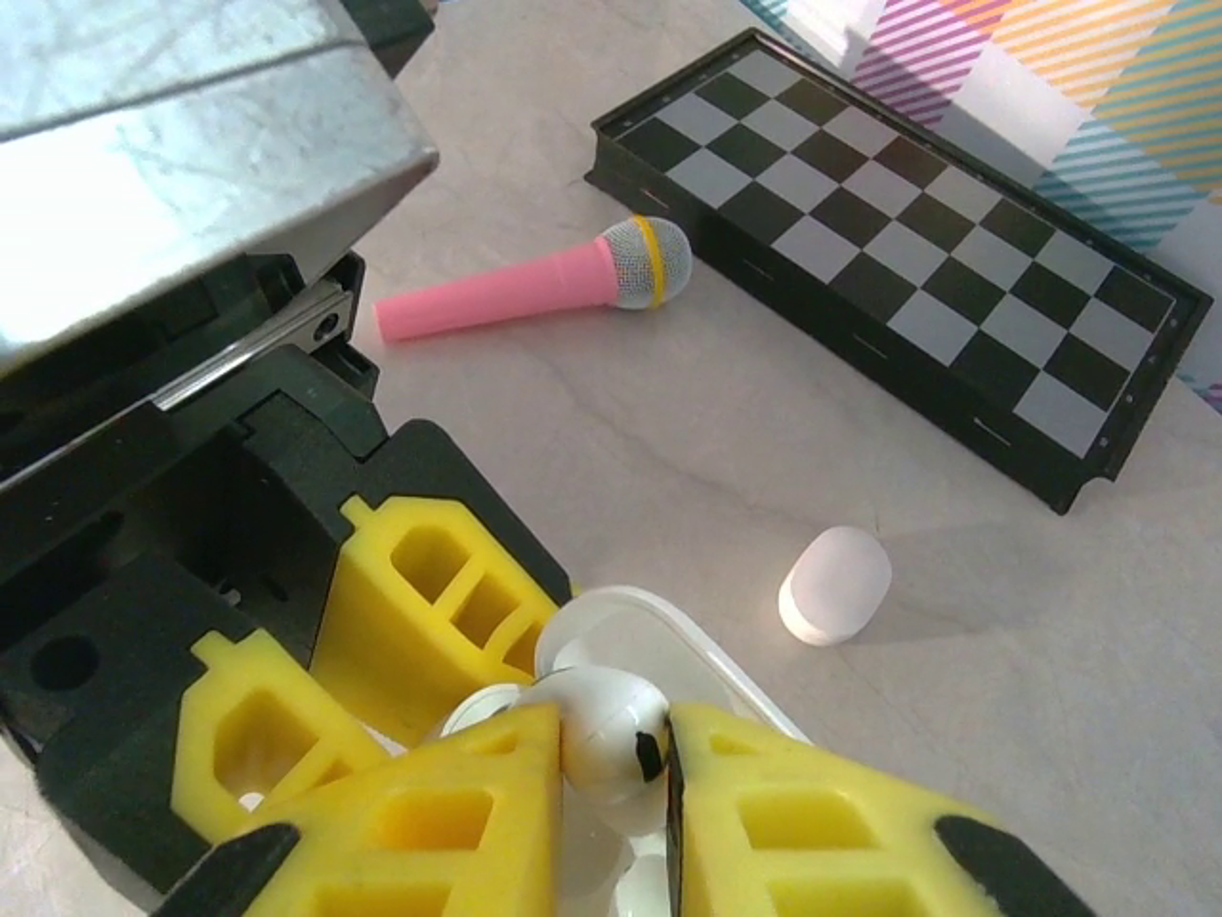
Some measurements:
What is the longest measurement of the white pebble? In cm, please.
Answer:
Roughly 6.1 centimeters.
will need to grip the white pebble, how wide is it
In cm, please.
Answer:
Roughly 4.1 centimeters.
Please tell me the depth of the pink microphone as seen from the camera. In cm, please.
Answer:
Roughly 40.8 centimeters.
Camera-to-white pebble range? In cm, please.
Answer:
Roughly 34.3 centimeters.
